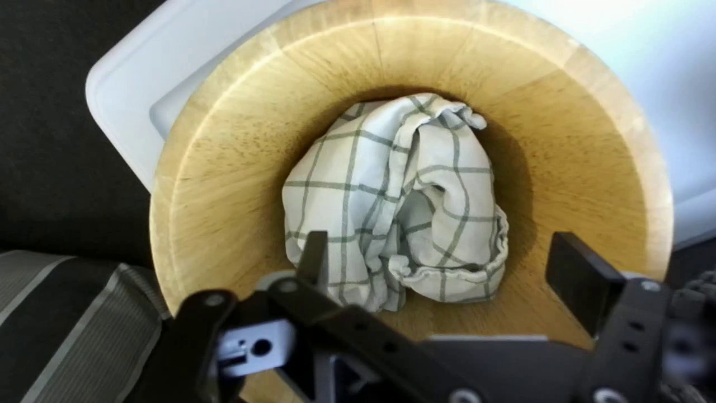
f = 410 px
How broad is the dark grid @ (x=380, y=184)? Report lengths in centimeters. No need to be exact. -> 16 cm
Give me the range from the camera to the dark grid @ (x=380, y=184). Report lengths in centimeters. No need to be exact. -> 30 cm
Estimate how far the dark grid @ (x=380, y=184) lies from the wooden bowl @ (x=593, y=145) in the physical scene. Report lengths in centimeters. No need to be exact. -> 14 cm
